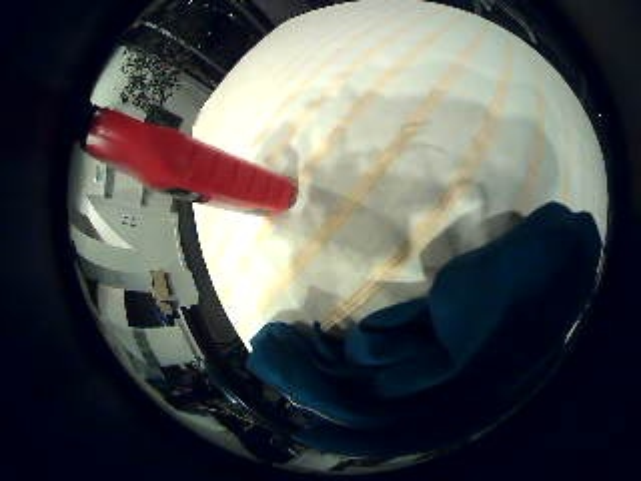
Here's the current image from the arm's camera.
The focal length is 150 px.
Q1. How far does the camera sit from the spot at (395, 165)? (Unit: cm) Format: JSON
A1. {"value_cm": 13.2}

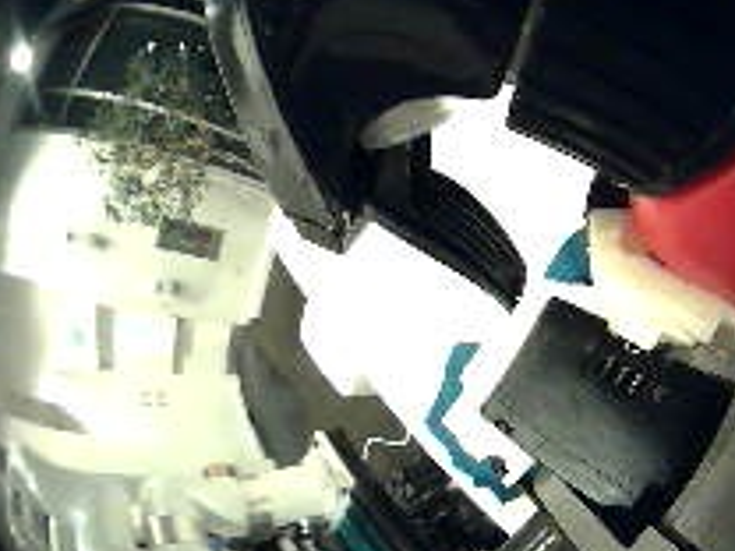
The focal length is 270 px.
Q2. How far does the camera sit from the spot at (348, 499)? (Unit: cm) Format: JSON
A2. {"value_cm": 36.7}

